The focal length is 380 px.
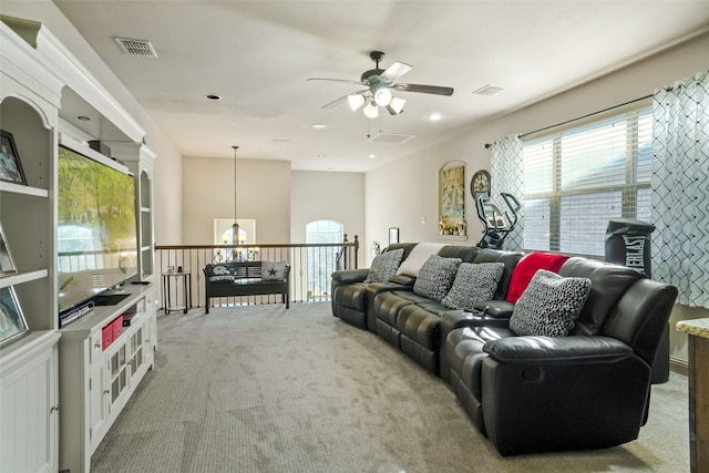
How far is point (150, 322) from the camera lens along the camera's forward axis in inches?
126

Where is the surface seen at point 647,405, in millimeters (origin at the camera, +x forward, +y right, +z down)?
(2088, 1610, 931)

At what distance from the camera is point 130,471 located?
1.86 metres

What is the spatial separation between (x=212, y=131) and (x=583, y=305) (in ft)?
18.1

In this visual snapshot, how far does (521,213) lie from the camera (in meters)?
4.91

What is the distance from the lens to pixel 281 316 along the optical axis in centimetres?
515

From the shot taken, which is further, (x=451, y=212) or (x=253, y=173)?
(x=253, y=173)

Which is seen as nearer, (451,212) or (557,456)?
(557,456)

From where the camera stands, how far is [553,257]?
2.93m

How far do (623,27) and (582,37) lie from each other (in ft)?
0.87

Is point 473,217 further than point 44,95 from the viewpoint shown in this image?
Yes

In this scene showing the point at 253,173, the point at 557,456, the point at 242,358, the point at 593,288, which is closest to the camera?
the point at 557,456

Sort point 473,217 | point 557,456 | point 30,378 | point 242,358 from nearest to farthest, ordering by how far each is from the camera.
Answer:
point 30,378 < point 557,456 < point 242,358 < point 473,217

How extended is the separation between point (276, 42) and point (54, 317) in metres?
2.47

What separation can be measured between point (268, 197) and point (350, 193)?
2687mm

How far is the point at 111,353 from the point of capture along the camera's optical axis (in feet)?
7.08

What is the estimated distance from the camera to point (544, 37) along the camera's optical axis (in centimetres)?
302

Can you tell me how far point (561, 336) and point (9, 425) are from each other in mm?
2629

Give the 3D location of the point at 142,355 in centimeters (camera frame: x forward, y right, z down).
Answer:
(289, -162, 90)

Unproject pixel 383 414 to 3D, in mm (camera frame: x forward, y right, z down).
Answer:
(2408, 186, 1130)

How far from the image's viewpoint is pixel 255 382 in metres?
2.93

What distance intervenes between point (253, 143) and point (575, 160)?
5.08m

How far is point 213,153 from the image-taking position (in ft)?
25.4
